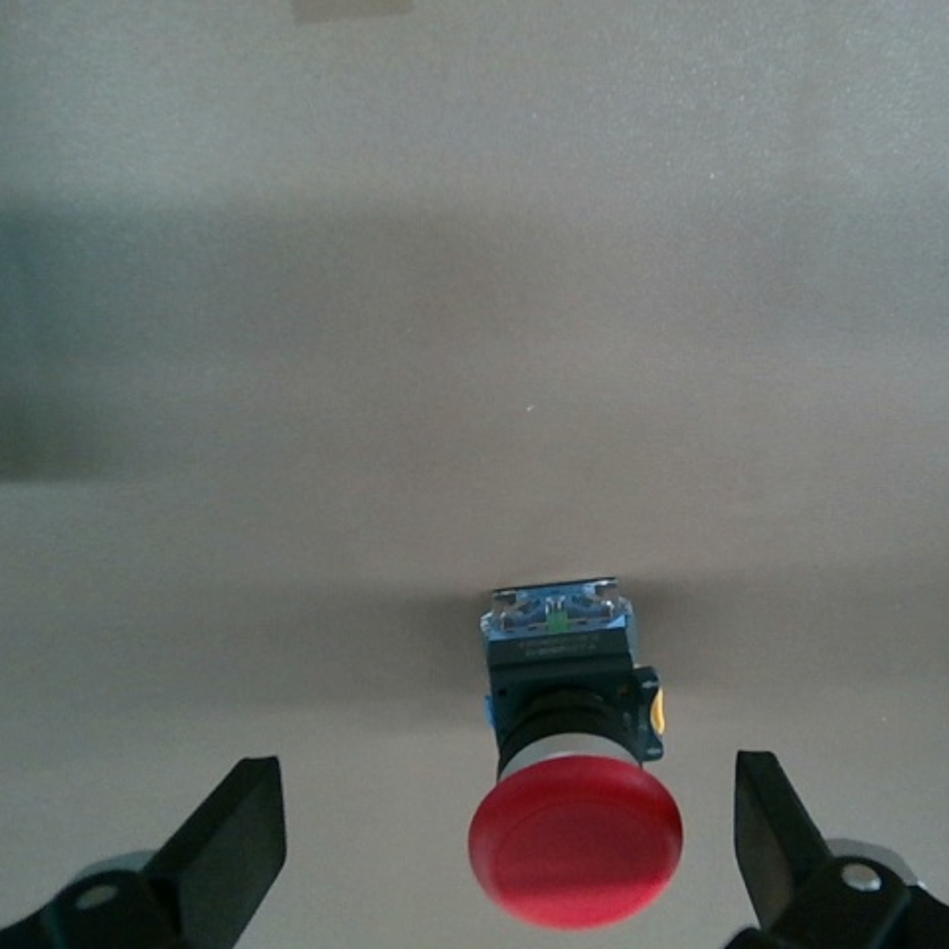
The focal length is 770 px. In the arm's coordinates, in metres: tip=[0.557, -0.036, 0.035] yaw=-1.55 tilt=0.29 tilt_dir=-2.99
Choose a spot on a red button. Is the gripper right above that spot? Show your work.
Red button: pixel (576, 841)
Where the gripper would land: (513, 772)
Gap right in the picture ~ 0.012 m
Gap up in the picture ~ 0.008 m, after correcting for the viewing angle (in raw pixels, the point is below the landing spot)
Picture right, in the arm's axes = (cos(yaw), sin(yaw)) = (cos(-1.55), sin(-1.55)) = (0.021, -1.000)
Picture up, in the arm's axes = (-sin(yaw), cos(yaw)) = (1.000, 0.021)
Move = gap right * picture right + gap up * picture up = 0.012 * (0.021, -1.000) + 0.008 * (1.000, 0.021) = (0.008, -0.012) m
New position = tip + move = (0.557, -0.036) + (0.008, -0.012) = (0.565, -0.048) m
Distance to move = sqrt(0.008**2 + (-0.012)**2) = 0.014 m
Lined up (within 0.02 m)? 0.014 < 0.02, so yes
